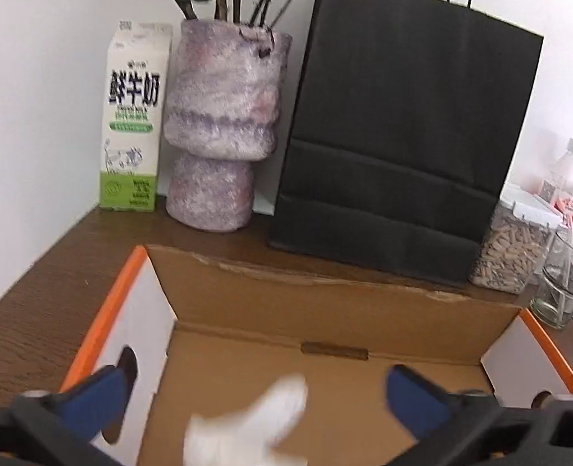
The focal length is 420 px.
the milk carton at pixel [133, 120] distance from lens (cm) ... 45.7
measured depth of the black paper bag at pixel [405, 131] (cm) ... 44.0
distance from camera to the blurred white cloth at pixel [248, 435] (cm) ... 24.7
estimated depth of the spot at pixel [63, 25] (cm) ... 49.2
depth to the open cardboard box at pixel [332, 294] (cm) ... 31.7
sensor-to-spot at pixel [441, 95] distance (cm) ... 42.1
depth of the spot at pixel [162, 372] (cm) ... 27.4
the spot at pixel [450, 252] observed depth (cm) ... 48.5
